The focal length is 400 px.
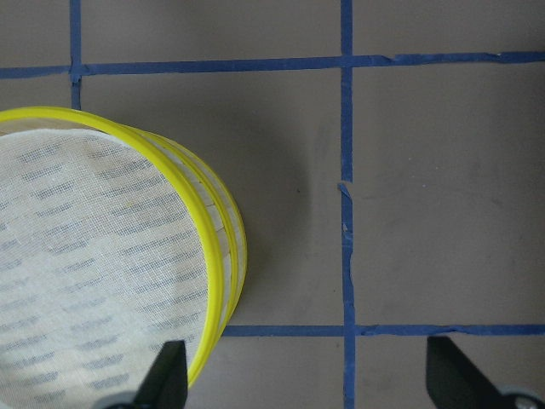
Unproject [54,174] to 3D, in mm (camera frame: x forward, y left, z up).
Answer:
(265, 147, 20)

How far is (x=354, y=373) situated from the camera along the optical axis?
1.181 ft

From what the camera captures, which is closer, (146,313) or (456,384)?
(456,384)

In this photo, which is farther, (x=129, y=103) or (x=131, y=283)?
(x=129, y=103)

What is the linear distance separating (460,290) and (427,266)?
0.119 ft

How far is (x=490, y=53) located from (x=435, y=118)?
0.071 m

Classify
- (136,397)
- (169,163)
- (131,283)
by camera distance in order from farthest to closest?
(131,283) → (169,163) → (136,397)

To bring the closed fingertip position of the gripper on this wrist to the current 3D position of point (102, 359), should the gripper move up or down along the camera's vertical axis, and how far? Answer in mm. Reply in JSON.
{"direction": "down", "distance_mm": 51}

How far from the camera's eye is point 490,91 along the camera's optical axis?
13.38 inches

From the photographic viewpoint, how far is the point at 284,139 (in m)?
0.351

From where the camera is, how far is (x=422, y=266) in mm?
351

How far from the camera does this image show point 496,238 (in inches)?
13.66

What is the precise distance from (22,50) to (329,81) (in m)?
0.279

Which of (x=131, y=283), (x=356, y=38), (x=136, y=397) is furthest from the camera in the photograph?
(x=356, y=38)

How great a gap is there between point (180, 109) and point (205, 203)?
0.134 m

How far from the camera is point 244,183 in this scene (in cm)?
35.5

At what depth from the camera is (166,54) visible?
0.351m

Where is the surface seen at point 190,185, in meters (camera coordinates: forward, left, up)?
(0.239, 0.051, 0.012)

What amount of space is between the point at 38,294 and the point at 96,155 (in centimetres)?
10.8

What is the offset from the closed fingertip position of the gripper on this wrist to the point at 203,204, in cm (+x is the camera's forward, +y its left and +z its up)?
(8.1, 5.5, 5.7)

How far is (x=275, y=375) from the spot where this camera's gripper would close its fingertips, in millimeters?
226

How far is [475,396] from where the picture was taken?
0.363ft

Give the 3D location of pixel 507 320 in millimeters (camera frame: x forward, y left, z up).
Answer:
(350, -208, -103)

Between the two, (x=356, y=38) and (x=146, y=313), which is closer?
(x=146, y=313)

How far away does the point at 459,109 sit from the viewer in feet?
1.122

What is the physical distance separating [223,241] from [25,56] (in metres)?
0.263

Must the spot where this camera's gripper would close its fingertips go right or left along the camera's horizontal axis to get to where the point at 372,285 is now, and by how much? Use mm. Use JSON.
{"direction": "right", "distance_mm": 76}
